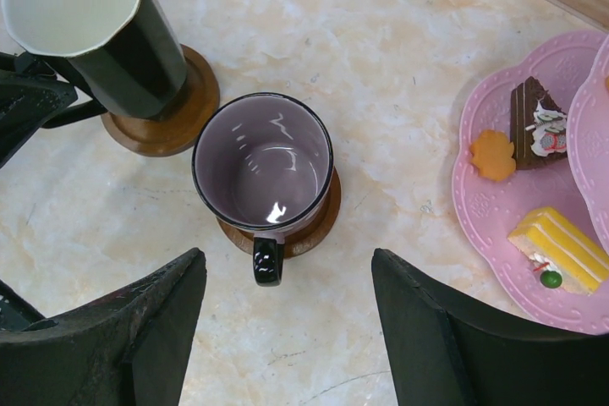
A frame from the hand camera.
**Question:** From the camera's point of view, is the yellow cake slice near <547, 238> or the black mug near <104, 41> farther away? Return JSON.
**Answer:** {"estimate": "yellow cake slice"}

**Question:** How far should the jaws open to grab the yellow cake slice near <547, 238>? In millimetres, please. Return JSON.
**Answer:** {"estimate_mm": 39}

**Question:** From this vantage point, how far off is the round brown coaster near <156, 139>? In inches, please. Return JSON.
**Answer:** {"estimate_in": 12.8}

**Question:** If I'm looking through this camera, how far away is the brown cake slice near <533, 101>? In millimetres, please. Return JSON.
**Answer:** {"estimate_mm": 287}

